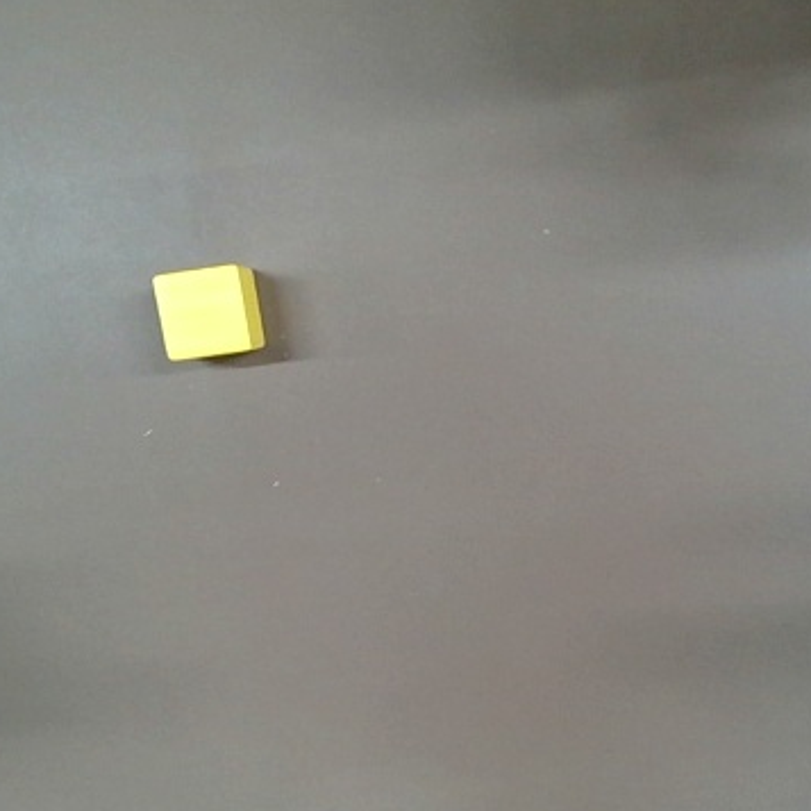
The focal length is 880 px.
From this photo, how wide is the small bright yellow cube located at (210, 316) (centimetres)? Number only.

5.5

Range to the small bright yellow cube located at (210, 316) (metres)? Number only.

0.511

